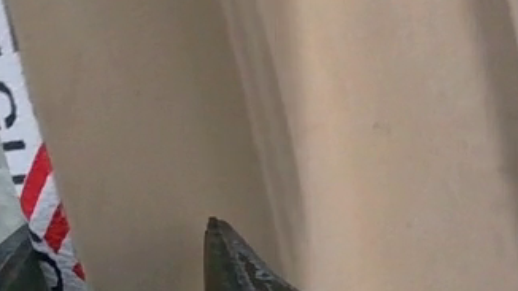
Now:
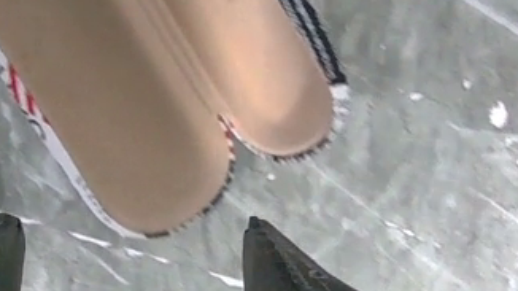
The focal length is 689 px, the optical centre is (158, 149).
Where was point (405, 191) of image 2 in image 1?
out of view
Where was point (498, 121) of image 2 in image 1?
out of view
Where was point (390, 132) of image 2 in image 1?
out of view
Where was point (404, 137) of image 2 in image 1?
out of view
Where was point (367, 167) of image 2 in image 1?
out of view
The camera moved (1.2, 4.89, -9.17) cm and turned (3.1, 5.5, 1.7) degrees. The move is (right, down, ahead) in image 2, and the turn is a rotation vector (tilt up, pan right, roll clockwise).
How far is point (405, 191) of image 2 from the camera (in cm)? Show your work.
Match in image 1: out of view, so can't triangulate
Depth by eye ≈ 24.8 cm
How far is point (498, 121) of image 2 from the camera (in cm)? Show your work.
Match in image 1: out of view, so can't triangulate
Depth by eye ≈ 23.9 cm
